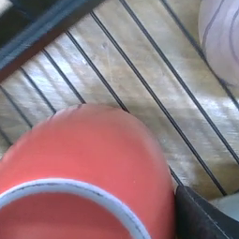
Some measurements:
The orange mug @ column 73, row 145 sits 11.4 centimetres from the camera.
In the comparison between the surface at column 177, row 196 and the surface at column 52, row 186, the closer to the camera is the surface at column 52, row 186.
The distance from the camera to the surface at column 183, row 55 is 23.6 centimetres.
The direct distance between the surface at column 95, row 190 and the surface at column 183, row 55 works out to 15.8 centimetres.
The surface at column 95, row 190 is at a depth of 9.6 centimetres.
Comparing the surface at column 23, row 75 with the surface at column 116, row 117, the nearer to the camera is the surface at column 116, row 117.
